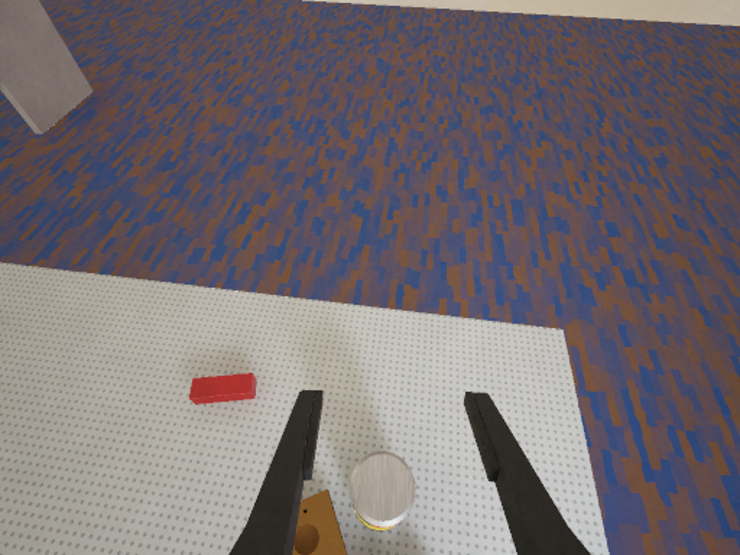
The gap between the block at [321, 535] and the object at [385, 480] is 2 cm.
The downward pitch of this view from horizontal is 53 deg.
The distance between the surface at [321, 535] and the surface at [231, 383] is 23 cm.
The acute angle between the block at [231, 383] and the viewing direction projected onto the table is 84 deg.
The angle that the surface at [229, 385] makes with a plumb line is 90 deg.
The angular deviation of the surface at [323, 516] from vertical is 90 deg.
